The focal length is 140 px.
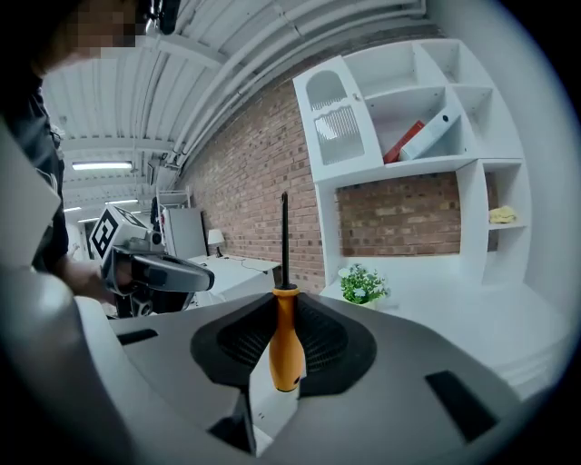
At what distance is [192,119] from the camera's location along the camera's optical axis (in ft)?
3.988

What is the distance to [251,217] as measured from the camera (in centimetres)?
137.2

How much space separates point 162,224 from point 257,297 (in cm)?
277.0

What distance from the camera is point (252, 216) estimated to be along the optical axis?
4.478ft

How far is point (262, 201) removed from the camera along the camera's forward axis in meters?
1.252

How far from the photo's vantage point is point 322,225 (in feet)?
2.041

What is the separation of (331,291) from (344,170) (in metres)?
0.538

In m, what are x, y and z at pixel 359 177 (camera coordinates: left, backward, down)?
(-0.336, -0.574, -0.236)

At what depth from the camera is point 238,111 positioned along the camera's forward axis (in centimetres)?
132.0

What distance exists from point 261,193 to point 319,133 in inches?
31.73

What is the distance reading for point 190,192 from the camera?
2393 mm

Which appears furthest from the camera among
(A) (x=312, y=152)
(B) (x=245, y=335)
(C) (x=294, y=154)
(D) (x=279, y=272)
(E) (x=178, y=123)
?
(E) (x=178, y=123)

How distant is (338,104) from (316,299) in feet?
2.409

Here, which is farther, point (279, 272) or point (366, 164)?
point (279, 272)

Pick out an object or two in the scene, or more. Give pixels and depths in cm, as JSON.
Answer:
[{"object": "screwdriver", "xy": [285, 344], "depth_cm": 9.4}]

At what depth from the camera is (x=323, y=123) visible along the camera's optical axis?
526mm

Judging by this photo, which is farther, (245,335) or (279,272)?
(279,272)

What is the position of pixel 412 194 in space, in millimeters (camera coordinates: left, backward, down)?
(-690, -592, -184)
